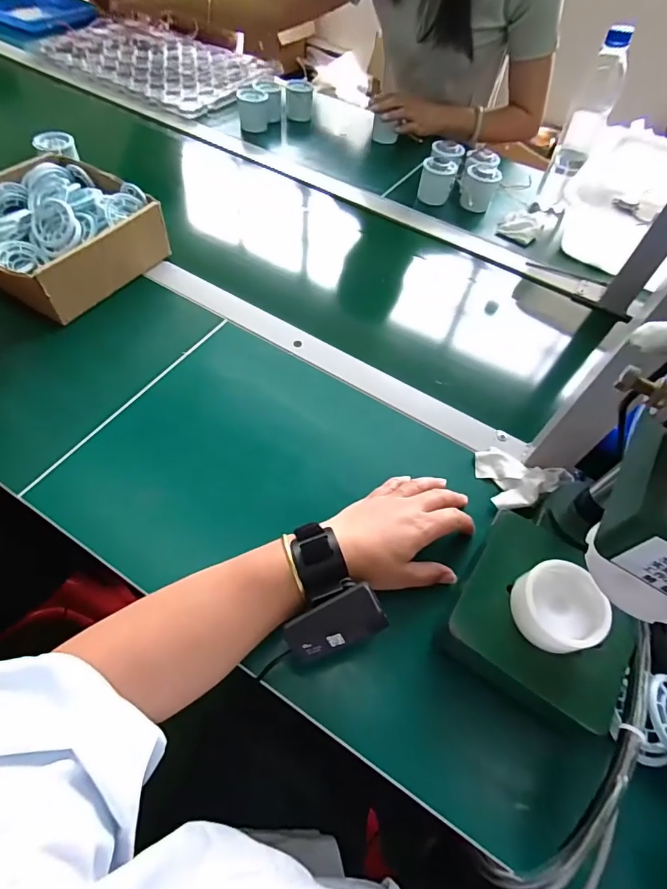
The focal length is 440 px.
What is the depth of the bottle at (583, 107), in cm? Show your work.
Opposite edges: (629, 24), (546, 210)
Physical size ~ 29.9 cm
Size in the image = sqrt((629 - 546)**2 + (210 - 24)**2) = 204 px
Distance from the camera = focal length * physical size / size in the image = 440 * 29.9 / 204 = 64.5 cm
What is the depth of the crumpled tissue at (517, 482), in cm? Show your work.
Opposite edges: (477, 451), (567, 479)
Physical size ~ 9.4 cm
Size in the image = sqrt((567 - 477)**2 + (479 - 451)**2) = 94 px
Distance from the camera = focal length * physical size / size in the image = 440 * 9.4 / 94 = 44.0 cm
